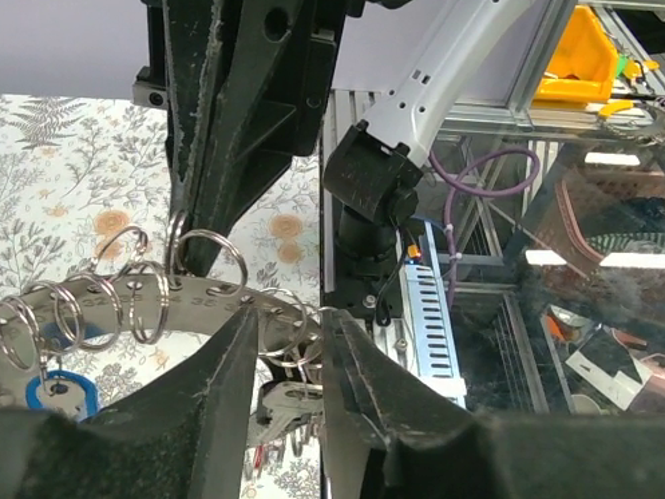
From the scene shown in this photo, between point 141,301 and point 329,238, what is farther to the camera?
point 329,238

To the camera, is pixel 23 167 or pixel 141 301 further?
pixel 23 167

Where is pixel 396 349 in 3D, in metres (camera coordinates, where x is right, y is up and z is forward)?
(0.063, -0.100, 0.522)

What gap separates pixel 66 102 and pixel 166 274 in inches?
27.69

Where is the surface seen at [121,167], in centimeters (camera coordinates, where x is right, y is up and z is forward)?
(-27.2, 10.5, 65.1)

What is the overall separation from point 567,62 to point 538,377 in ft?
2.04

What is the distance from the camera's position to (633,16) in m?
1.19

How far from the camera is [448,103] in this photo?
0.48 meters

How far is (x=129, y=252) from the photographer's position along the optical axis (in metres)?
0.56

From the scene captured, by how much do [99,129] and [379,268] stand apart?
1.424ft

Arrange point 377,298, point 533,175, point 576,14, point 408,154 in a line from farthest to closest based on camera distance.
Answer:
point 576,14, point 533,175, point 377,298, point 408,154

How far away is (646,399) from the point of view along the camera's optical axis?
0.52 metres

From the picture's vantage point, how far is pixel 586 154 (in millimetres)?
767

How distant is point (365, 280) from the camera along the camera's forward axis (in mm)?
562

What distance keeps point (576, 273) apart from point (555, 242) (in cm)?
4.8

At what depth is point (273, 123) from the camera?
0.617 feet

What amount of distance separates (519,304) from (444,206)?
150 millimetres

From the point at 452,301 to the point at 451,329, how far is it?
36 mm

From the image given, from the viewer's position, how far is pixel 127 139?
27.08 inches

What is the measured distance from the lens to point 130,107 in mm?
735

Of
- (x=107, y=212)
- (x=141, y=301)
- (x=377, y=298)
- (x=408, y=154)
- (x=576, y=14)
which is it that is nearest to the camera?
(x=141, y=301)

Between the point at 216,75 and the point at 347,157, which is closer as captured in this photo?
the point at 216,75

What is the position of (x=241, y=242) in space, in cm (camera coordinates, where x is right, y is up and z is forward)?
(-10.5, 0.8, 59.1)
